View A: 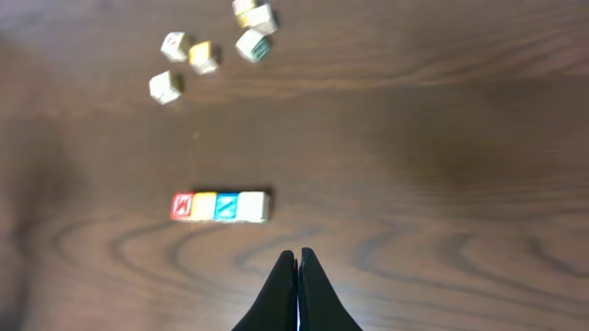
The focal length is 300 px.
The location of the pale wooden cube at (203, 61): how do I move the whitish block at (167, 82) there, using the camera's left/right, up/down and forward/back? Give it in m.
Right by 0.056 m, up by 0.031 m and back by 0.001 m.
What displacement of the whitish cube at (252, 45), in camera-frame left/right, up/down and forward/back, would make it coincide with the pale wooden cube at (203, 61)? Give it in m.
Left by 0.076 m, down by 0.015 m and forward by 0.021 m.
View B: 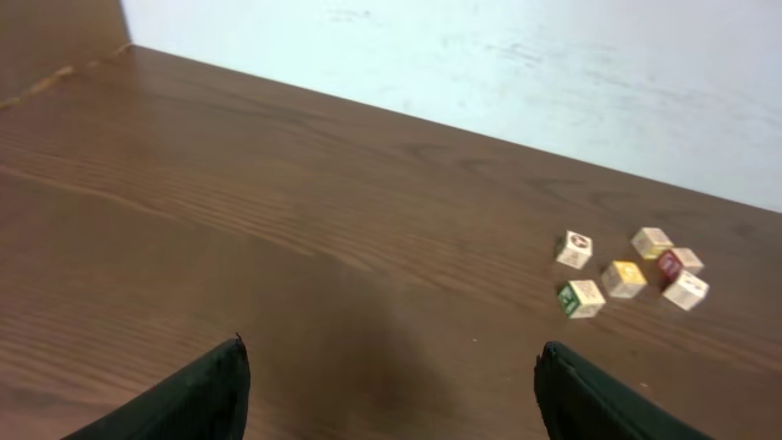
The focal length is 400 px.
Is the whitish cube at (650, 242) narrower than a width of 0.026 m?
No.
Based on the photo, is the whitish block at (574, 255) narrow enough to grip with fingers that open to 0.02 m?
No.
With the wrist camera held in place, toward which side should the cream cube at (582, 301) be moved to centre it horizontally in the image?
Left.
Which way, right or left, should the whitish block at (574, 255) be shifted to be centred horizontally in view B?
Left.
